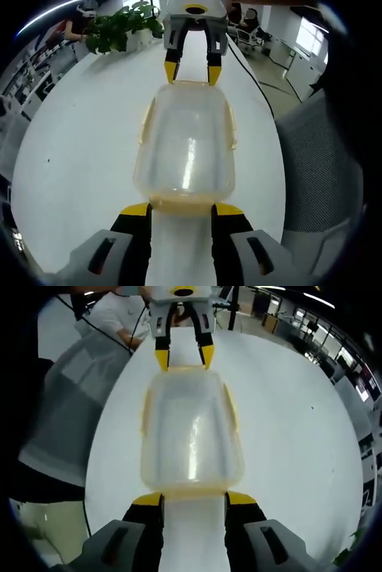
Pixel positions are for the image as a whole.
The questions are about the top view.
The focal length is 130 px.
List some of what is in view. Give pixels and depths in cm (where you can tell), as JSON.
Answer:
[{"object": "container", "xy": [186, 146], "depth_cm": 19.3}, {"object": "white table", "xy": [77, 155]}]

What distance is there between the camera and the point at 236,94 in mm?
291

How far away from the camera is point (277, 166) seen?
200 millimetres

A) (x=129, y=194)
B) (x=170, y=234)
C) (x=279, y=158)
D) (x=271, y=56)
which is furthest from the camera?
(x=271, y=56)

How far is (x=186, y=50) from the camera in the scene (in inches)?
16.88

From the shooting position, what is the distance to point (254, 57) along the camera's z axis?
2.22 m

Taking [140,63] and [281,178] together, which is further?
[140,63]

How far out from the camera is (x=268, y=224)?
0.15 meters

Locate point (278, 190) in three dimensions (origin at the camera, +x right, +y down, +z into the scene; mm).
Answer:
(170, 85, 177)

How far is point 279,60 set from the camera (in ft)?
7.35

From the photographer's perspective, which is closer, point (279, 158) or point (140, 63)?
point (279, 158)

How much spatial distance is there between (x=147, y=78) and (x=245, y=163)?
333mm

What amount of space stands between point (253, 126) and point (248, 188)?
0.434 ft

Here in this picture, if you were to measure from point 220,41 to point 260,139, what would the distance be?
20.0 centimetres

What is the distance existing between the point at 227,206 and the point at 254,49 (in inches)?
170.33

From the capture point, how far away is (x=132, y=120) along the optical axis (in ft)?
0.81

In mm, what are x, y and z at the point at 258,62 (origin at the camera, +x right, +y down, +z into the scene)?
(1646, -1863, 2088)

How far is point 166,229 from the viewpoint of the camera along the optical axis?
0.15 metres
